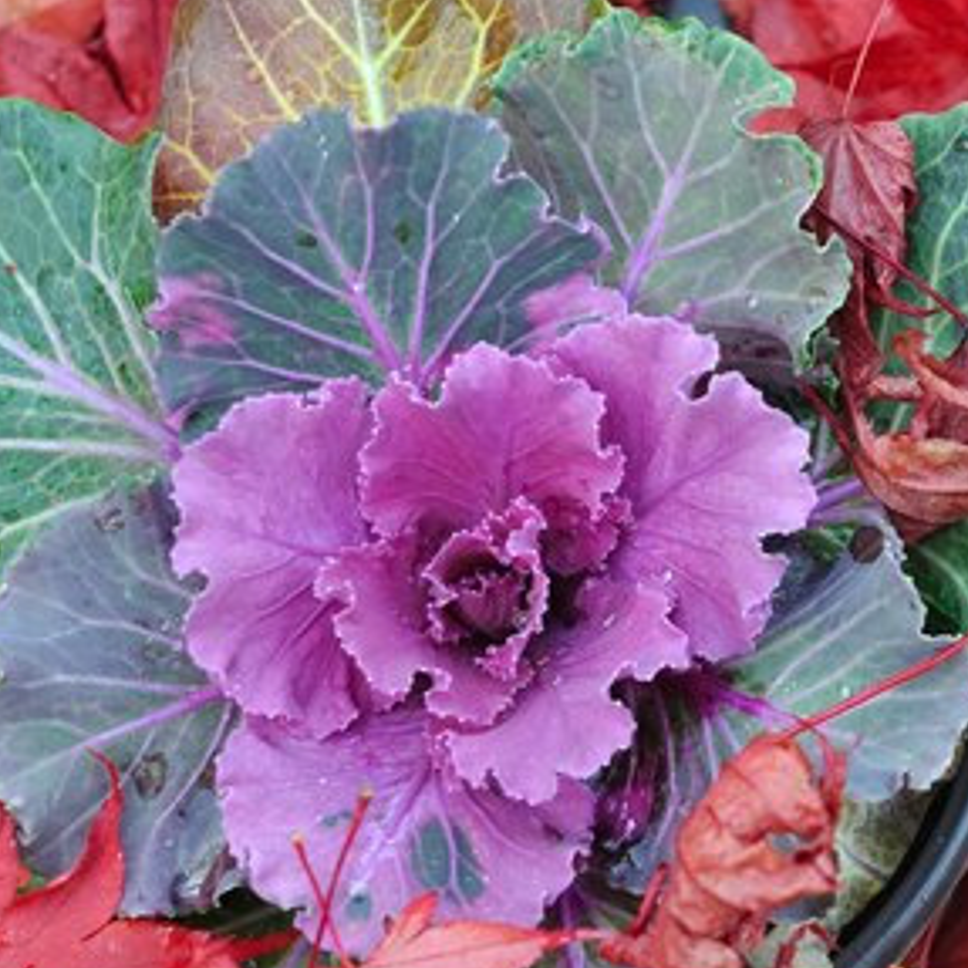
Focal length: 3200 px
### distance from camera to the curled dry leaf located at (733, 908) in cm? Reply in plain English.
Roughly 55.4 cm from the viewpoint.

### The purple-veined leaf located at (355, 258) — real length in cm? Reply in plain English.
Around 8.6 cm long.

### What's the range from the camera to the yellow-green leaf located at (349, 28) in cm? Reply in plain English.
I'd say 65.8 cm.

